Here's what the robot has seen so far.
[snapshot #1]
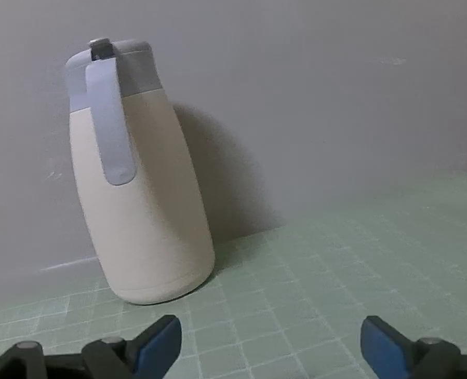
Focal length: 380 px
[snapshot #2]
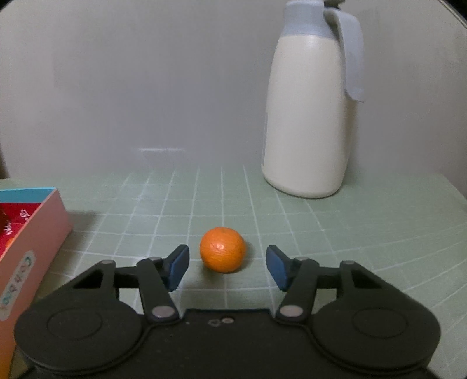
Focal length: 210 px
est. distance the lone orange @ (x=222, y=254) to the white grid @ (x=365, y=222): 0.190 meters
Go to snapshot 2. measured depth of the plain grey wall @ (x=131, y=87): 0.315 meters
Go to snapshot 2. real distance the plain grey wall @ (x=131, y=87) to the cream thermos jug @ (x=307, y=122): 0.297 meters
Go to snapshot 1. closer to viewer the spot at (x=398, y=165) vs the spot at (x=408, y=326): the spot at (x=408, y=326)
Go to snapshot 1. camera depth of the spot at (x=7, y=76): 0.436 meters
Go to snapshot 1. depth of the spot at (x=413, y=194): 0.528 meters
